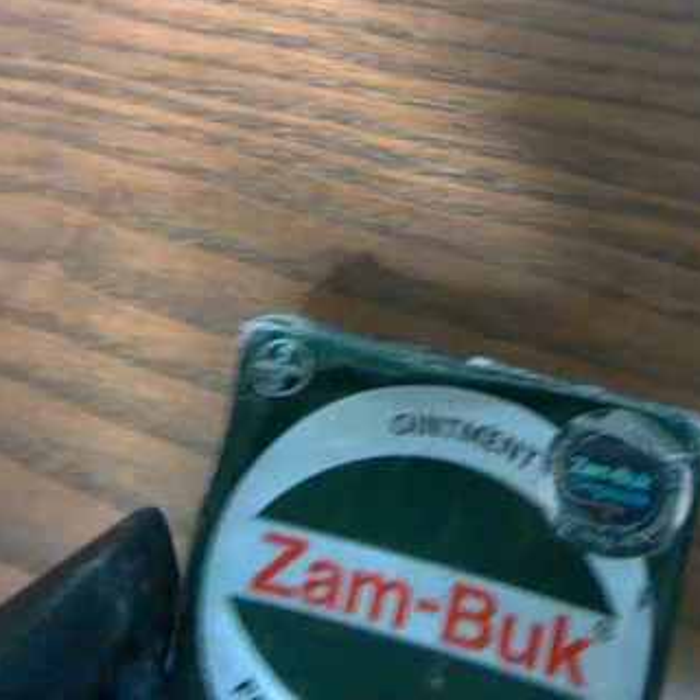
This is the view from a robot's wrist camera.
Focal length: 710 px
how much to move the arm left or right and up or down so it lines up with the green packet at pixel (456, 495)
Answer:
right 0.2 centimeters; up 1.4 centimeters
